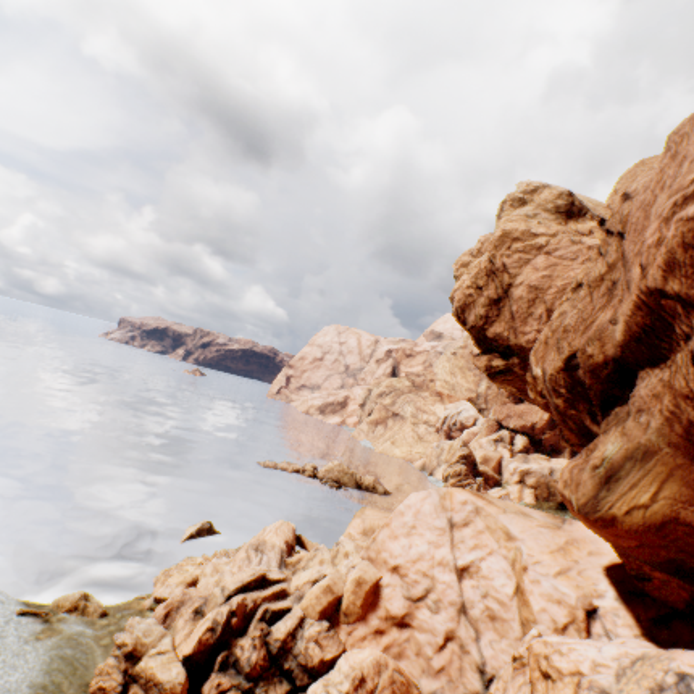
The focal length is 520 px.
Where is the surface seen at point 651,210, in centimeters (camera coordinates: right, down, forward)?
(746, -336, 1308)

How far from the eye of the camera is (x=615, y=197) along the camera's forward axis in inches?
780

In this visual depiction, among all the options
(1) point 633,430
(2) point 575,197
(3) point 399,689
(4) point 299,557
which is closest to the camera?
(1) point 633,430

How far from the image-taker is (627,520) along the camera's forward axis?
1353 centimetres

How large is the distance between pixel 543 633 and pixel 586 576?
2.36 meters

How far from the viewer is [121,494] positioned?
4215cm

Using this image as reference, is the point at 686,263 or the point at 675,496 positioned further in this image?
the point at 675,496

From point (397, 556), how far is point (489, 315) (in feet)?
113

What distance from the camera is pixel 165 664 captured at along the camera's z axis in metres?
18.2

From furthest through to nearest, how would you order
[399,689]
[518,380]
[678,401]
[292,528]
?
[518,380] → [292,528] → [399,689] → [678,401]

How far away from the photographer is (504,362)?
51.6 metres

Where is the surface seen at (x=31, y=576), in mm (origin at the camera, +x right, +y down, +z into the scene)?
(-16741, 12173, 26685)

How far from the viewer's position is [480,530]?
20663 mm

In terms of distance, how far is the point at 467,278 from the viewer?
55945 mm

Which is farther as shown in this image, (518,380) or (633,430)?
(518,380)

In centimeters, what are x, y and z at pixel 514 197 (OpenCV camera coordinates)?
(1988, -1792, 6282)

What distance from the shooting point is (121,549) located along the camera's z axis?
107ft

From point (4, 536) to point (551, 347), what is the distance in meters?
32.0

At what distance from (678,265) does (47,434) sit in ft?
192

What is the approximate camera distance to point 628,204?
17.2 m

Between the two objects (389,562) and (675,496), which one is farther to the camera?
(389,562)

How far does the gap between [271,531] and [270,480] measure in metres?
33.9

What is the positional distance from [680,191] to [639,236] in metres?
2.36
